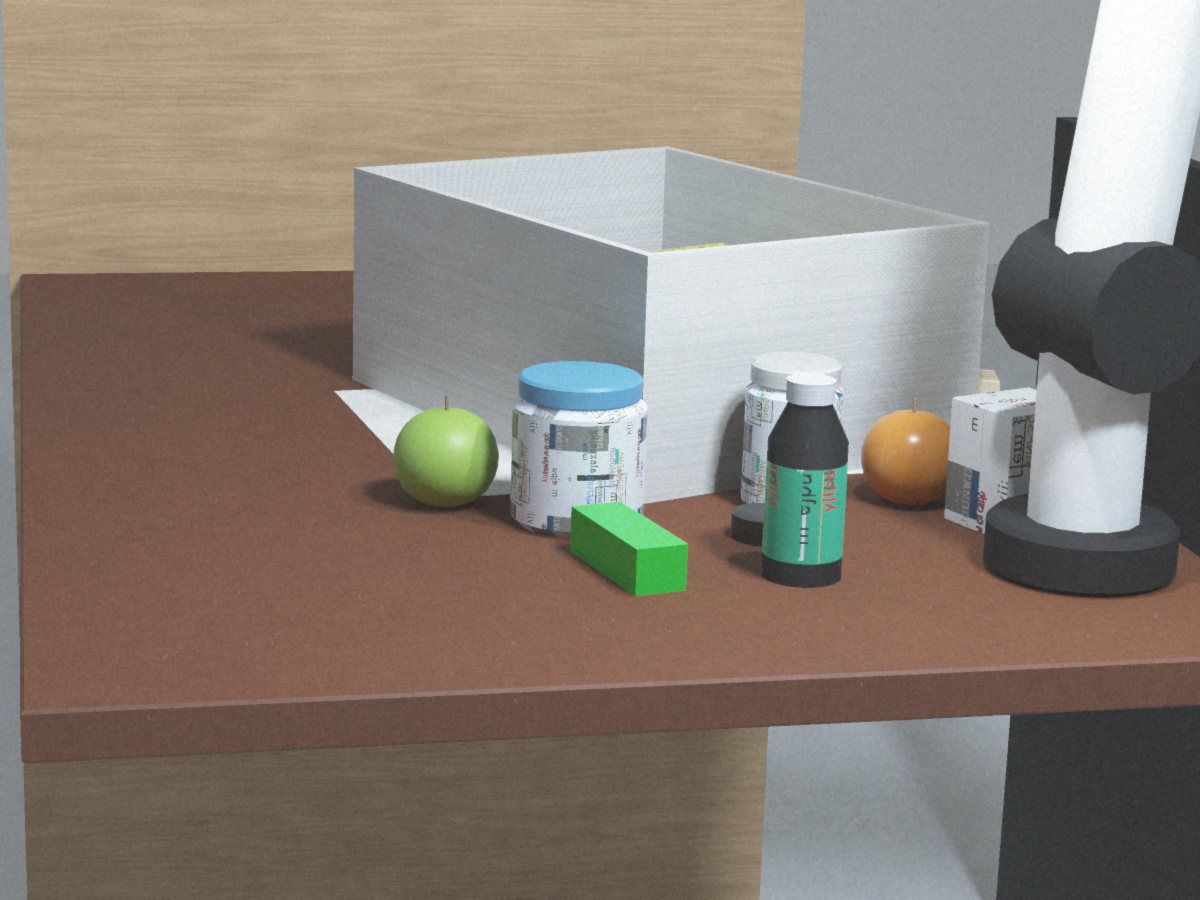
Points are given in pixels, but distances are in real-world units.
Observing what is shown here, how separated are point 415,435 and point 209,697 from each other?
0.368 m

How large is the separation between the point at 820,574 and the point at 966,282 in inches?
14.53

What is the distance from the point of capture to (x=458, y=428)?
5.552 ft

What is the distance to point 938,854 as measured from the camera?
9.958 ft

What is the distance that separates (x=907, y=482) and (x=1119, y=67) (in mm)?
334

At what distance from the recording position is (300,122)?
2.445 meters

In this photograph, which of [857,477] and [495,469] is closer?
[495,469]

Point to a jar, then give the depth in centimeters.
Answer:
[576,442], 163.8 centimeters

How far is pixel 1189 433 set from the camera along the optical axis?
2.340 metres

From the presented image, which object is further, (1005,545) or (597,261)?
(597,261)

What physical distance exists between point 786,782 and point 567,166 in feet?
4.323

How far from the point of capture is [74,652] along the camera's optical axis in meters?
1.424

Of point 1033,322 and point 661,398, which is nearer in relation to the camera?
point 1033,322

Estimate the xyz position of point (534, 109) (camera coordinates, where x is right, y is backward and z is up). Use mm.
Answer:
(-63, -2489, 328)

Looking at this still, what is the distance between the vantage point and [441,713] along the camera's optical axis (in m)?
1.385

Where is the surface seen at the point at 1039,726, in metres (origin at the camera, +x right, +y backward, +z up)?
(0.461, -2.711, -0.290)

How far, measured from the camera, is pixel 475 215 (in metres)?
1.872

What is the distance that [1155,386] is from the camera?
155.8 cm
